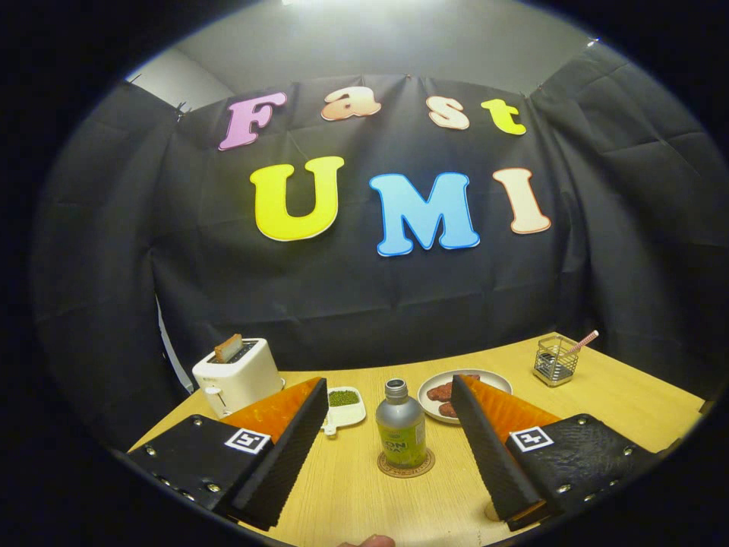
Q: What's the camera depth reading for the white toaster near (238,375), in mm?
A: 367
Q: Camera-to-surface at (427,225) range, in mm?
A: 722
Q: Along the viewing direction, how far away is the small silver bottle near (401,429), in mm?
A: 199
Q: Is the surface at (447,413) at a shallower depth than the surface at (282,287)?
A: Yes
Q: distance the surface at (282,287) and the surface at (447,413)
In mm, please.
A: 588
